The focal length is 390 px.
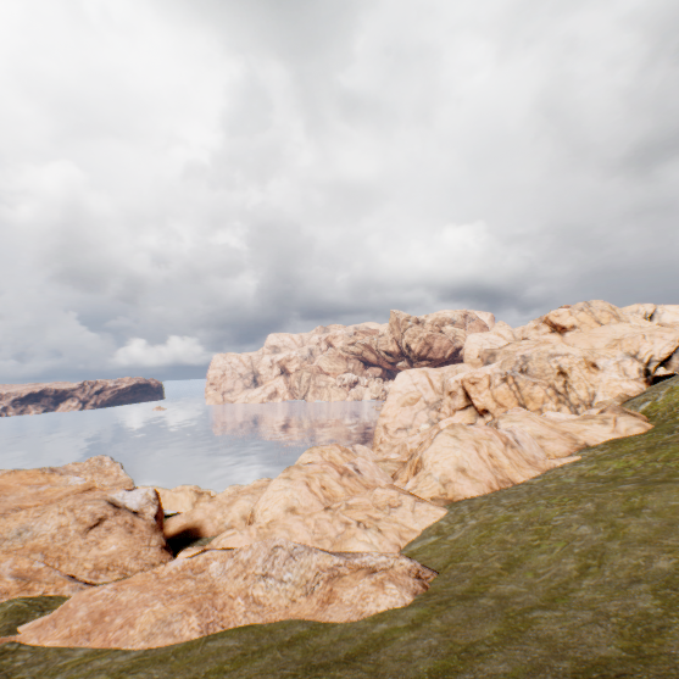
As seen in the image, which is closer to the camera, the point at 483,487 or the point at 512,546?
the point at 512,546

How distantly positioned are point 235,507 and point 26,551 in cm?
1896

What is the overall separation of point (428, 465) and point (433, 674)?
27164 mm

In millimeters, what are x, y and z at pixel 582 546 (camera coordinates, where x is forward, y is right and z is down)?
(17421, 10291, 8861)

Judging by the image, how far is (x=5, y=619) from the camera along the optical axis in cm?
1937

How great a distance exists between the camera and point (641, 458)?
32.0 meters

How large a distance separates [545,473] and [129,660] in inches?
1338

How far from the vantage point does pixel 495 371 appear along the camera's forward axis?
77.0 meters

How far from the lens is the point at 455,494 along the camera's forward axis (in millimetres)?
32638

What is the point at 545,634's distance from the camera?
427 inches

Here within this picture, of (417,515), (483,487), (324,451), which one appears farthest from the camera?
(324,451)

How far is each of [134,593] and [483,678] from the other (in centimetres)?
1654

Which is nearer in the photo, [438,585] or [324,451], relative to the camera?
[438,585]

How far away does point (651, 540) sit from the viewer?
1594 cm

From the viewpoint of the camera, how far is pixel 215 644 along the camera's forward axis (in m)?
14.3

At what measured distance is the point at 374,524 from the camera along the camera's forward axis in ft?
84.3

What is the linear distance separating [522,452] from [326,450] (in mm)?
29300

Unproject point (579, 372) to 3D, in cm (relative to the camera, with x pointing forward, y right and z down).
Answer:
(7070, 4204, 590)

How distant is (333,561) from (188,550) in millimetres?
11747

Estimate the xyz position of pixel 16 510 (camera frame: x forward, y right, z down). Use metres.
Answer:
(36.08, -30.46, 16.14)

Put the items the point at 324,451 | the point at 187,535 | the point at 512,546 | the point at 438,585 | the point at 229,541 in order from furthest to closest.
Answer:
the point at 324,451
the point at 187,535
the point at 229,541
the point at 512,546
the point at 438,585

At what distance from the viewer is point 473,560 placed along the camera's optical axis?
19.4 m

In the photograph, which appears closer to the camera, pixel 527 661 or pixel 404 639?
pixel 527 661
